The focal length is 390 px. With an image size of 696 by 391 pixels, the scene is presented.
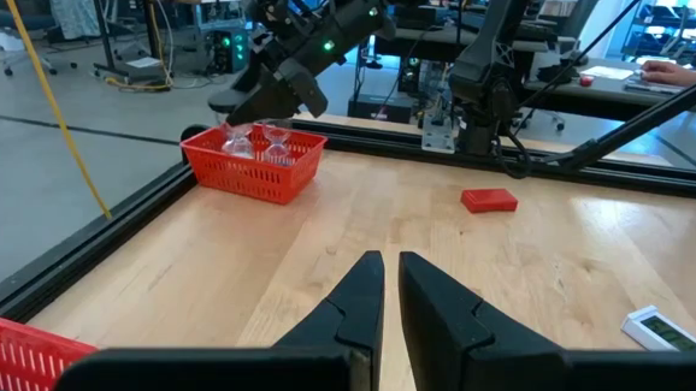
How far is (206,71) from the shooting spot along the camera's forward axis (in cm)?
432.7

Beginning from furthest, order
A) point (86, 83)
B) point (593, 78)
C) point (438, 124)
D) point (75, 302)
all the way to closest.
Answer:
point (86, 83)
point (593, 78)
point (438, 124)
point (75, 302)

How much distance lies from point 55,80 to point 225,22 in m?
1.86

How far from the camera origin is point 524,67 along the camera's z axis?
3.026ft

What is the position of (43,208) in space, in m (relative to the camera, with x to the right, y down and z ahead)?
(-1.482, 0.065, 1.903)

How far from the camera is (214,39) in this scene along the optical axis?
417.1 cm

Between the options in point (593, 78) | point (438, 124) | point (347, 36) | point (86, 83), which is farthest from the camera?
point (86, 83)

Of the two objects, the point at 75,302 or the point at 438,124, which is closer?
the point at 75,302

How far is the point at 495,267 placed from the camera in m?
0.39

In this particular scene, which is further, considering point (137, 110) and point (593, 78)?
point (137, 110)

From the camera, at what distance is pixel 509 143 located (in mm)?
654

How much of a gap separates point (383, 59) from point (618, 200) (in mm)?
728

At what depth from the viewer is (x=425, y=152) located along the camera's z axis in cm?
60.6

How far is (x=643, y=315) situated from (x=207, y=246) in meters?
0.40

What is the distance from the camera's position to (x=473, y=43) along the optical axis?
1.814 ft

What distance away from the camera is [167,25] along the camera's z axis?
12.034 feet

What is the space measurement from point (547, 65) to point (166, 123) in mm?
2815

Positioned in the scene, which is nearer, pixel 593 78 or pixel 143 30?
pixel 593 78

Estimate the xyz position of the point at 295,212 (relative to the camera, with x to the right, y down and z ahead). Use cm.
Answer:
(-6.1, 2.0, 45.8)

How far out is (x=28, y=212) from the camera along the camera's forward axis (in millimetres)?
1874

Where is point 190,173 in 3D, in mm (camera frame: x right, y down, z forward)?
(-198, -27, 495)

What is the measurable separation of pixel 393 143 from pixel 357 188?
0.473ft

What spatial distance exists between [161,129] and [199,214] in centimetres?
280.2
